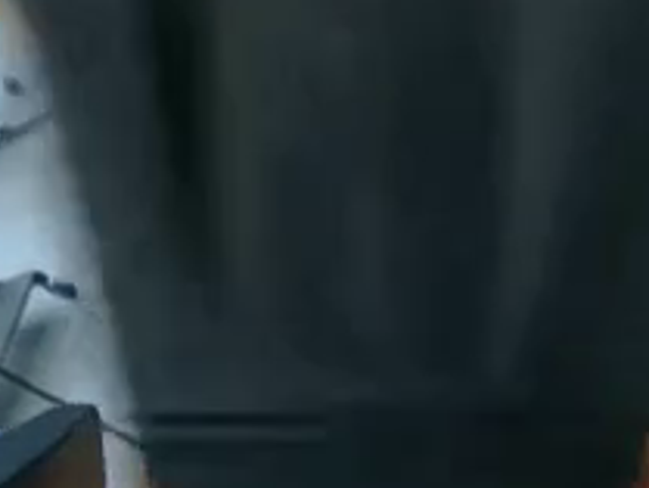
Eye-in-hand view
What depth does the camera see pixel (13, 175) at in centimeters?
404.4 centimetres
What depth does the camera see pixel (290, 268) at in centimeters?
4.9 centimetres
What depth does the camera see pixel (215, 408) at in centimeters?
4.9 centimetres
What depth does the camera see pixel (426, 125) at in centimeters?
4.8 centimetres
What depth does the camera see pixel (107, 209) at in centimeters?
4.9 centimetres
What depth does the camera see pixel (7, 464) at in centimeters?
8.9 centimetres
